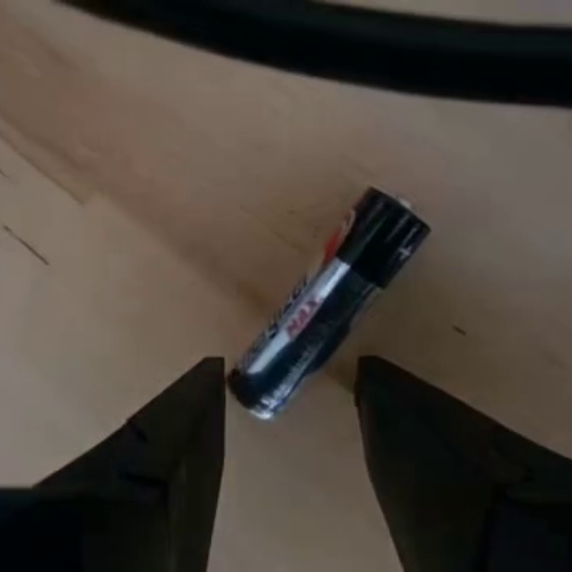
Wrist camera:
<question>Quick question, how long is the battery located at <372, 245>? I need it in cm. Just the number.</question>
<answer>5.1</answer>
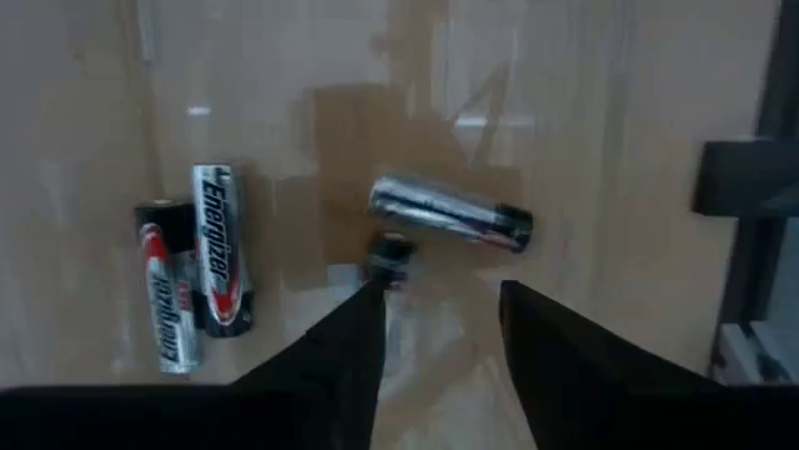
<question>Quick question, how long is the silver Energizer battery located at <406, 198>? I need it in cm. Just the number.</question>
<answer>5.1</answer>
